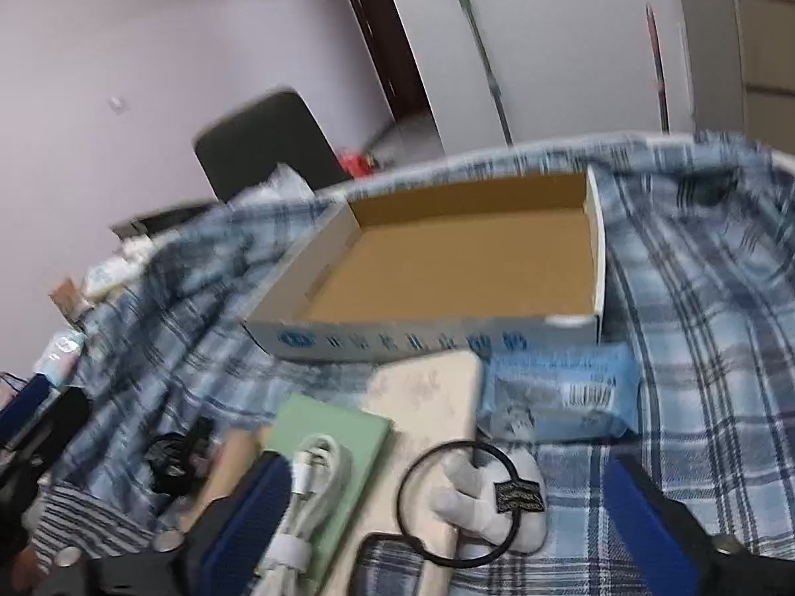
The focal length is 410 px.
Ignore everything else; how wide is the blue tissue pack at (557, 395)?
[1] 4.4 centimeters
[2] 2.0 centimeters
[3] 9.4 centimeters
[1]

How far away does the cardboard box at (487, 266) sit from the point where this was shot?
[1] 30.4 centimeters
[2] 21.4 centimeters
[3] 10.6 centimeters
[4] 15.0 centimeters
[1]

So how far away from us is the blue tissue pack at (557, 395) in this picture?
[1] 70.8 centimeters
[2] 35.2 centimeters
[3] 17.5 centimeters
[3]

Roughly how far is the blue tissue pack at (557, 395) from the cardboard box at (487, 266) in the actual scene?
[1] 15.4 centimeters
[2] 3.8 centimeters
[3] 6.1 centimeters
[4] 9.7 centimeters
[1]

